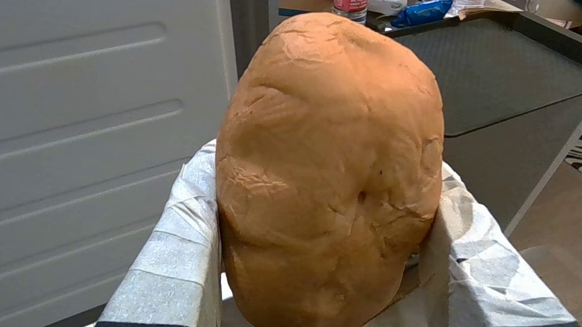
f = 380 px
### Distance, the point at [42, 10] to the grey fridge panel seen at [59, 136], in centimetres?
7.8

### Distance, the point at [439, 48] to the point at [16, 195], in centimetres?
70.9

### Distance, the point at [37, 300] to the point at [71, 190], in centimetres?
12.8

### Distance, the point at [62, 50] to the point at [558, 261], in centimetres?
165.6

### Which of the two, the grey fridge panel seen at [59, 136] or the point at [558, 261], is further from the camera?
point at [558, 261]

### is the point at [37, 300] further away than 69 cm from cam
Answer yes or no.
no

